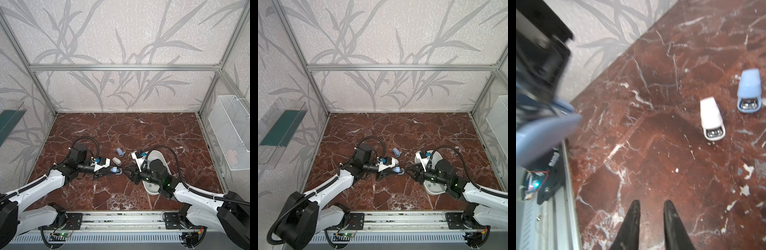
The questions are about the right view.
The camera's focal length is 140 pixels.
The distance from the fingertips to the white stapler seen at (711, 118) is 13 centimetres.
